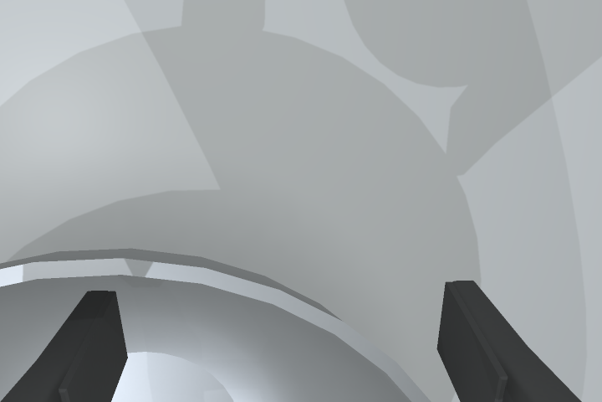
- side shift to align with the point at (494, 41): right 7.0 centimetres
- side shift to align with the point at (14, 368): left 7.8 centimetres
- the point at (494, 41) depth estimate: 16.3 centimetres
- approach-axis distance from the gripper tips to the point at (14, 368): 2.0 centimetres
